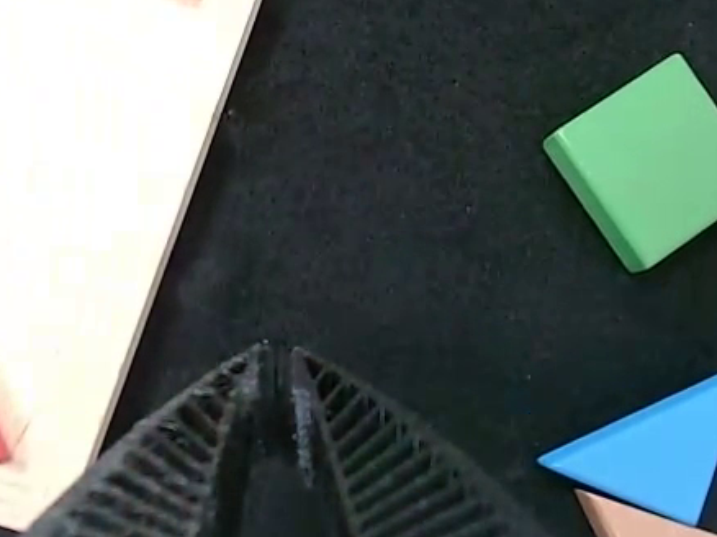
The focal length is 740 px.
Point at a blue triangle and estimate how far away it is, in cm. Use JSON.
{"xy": [653, 459], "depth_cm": 15.6}
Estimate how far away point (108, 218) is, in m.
0.153
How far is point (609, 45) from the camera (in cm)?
17.5
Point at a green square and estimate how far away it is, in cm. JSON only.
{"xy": [653, 161], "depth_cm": 16.2}
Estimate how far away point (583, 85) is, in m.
0.172
